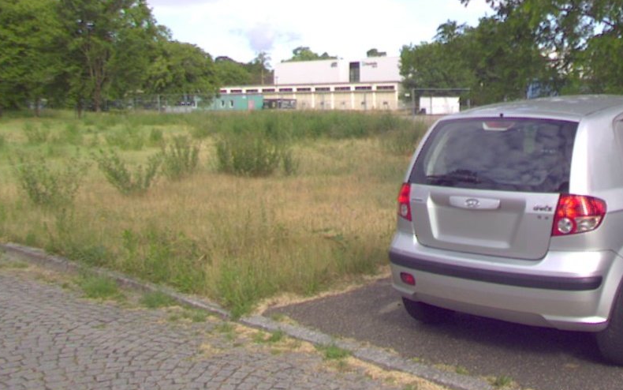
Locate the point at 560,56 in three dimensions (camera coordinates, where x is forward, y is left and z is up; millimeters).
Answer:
(9273, -3067, 1634)

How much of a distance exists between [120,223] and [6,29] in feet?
193

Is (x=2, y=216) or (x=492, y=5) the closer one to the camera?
(x=2, y=216)

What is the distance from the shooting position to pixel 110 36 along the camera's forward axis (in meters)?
59.0

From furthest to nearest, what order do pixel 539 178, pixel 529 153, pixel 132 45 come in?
1. pixel 132 45
2. pixel 529 153
3. pixel 539 178

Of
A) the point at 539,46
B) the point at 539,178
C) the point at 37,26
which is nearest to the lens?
the point at 539,178

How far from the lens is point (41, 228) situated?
32.1 ft

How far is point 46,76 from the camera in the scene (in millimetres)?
56116

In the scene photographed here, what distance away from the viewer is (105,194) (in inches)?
528

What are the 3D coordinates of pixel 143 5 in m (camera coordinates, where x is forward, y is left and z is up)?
(58.66, 12.08, 13.42)

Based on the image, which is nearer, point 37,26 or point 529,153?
point 529,153

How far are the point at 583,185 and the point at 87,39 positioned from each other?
57.7 m

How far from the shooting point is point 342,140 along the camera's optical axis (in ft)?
78.6

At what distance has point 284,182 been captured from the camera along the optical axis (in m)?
14.5

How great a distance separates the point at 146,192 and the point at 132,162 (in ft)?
24.8

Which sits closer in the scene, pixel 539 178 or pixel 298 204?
pixel 539 178

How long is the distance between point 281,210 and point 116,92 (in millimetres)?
48849

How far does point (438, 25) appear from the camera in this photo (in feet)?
30.3

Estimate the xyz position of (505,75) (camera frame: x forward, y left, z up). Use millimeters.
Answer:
(9099, -2308, 1369)

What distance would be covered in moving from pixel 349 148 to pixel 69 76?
3779 centimetres

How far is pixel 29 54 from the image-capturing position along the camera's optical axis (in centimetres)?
6079

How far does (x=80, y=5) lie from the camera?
5484 centimetres

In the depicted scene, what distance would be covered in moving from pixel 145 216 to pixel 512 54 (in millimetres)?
5514
